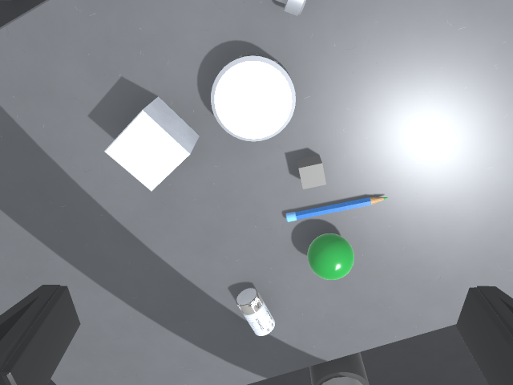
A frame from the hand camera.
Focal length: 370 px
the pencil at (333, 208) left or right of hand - Right
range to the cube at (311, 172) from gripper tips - 322 mm
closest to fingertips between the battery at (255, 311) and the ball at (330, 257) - The ball
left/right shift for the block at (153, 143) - 108 mm left
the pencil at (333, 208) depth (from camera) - 445 mm
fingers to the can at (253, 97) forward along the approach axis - 295 mm
